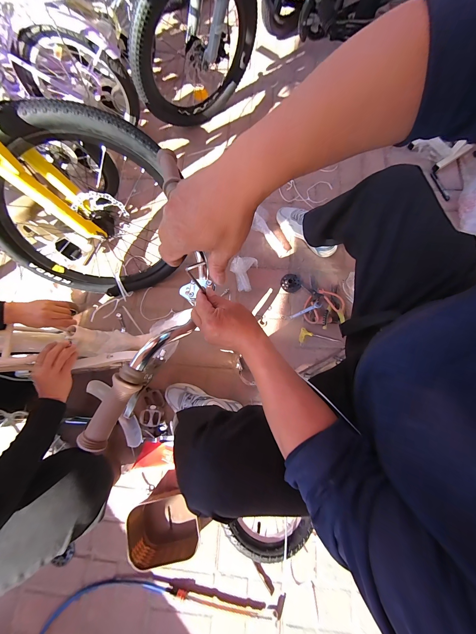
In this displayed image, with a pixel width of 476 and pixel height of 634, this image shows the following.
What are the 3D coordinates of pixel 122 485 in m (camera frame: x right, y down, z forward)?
(-0.371, 0.542, 0.753)

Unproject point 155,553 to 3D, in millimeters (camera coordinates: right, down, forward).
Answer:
(-233, 667, 659)

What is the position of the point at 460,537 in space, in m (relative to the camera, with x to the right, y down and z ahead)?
(0.146, 0.145, 0.154)

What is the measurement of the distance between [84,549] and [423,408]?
1002mm

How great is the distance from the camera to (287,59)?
116.1cm

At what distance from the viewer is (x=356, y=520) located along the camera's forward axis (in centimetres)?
23.3

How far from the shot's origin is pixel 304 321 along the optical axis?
863 mm

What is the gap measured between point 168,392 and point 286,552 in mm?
533

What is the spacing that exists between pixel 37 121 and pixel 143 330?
0.587 m

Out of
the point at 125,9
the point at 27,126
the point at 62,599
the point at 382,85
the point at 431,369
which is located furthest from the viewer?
the point at 125,9

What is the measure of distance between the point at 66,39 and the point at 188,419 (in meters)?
1.210

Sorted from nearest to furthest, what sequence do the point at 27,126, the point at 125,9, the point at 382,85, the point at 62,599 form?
the point at 382,85, the point at 27,126, the point at 62,599, the point at 125,9

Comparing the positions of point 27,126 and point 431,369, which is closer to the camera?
point 431,369

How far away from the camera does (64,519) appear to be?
0.463 metres

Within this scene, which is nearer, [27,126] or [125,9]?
[27,126]

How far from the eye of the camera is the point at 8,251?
648mm

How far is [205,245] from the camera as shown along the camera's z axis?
0.830 feet

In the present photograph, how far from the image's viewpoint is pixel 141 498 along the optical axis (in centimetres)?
73.4

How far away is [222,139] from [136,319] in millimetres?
912

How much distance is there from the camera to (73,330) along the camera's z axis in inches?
22.51

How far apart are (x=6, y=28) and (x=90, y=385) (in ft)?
3.702

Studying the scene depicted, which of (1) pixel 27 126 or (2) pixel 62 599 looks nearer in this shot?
(1) pixel 27 126

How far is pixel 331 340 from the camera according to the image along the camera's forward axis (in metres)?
0.844
